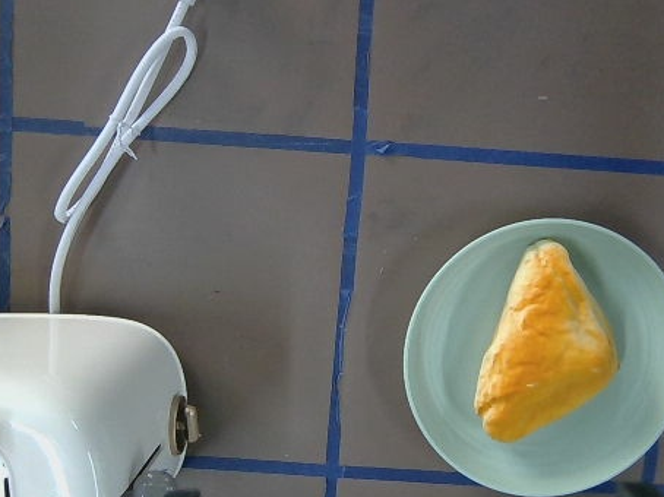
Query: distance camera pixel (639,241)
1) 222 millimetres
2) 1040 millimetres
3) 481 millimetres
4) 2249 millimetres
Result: 3
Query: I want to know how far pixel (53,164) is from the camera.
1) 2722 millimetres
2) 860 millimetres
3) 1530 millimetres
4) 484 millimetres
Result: 4
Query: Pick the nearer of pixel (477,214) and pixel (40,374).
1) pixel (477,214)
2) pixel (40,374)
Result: 2
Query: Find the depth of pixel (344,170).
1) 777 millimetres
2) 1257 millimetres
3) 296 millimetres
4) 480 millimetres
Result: 4
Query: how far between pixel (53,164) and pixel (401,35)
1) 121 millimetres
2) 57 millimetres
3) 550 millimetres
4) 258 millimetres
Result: 4
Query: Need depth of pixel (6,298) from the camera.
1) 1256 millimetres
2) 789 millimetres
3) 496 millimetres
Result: 3
